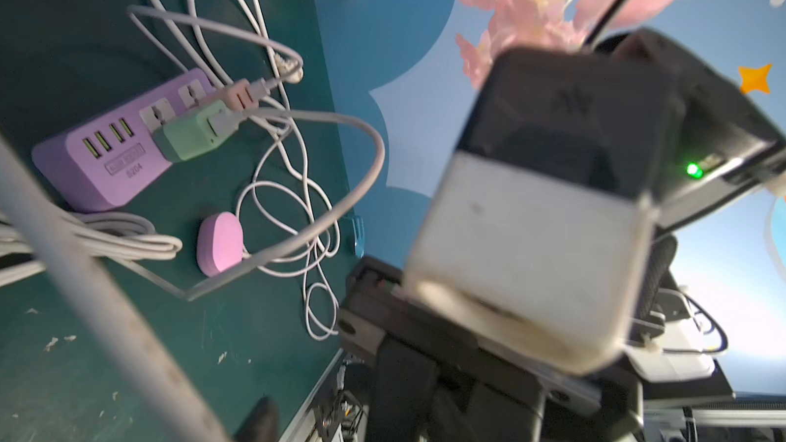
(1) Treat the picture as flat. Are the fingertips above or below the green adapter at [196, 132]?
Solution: Below
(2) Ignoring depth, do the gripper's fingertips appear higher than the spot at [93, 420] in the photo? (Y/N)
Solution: Y
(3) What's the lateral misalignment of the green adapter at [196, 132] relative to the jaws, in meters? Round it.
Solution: Left 0.11 m
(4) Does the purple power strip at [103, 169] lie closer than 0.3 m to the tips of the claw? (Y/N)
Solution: Y
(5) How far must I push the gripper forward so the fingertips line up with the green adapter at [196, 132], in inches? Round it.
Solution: 7 in
